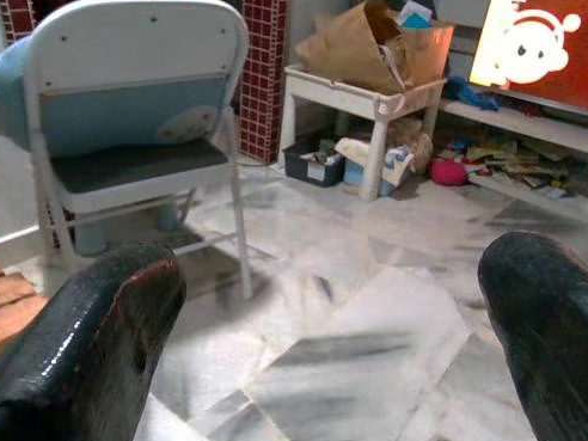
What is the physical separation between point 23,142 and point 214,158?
0.378m

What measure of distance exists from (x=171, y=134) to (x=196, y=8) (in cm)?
31.2

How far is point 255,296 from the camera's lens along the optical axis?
126.8 centimetres

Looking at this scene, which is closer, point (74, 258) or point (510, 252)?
point (510, 252)

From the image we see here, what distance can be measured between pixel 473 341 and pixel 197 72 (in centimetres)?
89.3

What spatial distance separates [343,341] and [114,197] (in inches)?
24.11

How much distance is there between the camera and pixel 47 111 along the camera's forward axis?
871mm

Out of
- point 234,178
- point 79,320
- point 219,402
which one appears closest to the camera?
point 79,320

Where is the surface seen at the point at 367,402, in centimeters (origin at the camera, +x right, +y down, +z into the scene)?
(15.5, 38.2, 100.0)

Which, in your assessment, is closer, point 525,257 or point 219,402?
point 525,257

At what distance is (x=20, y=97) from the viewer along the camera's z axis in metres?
0.840

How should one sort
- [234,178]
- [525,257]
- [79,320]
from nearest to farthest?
[79,320]
[525,257]
[234,178]

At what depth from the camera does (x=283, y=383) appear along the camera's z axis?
1032mm

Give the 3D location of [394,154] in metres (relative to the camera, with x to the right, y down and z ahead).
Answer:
(0.353, -0.228, 1.689)

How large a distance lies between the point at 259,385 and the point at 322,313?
0.278 metres

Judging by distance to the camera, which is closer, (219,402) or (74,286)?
(74,286)

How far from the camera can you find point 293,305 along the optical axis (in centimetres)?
125.0

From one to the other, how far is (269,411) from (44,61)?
761 millimetres

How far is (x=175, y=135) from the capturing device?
109.4cm

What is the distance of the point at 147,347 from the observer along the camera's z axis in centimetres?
8.3

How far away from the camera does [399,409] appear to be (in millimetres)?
991

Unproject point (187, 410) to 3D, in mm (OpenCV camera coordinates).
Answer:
(-215, 383, 957)

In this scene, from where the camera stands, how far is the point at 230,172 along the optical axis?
110.1 centimetres
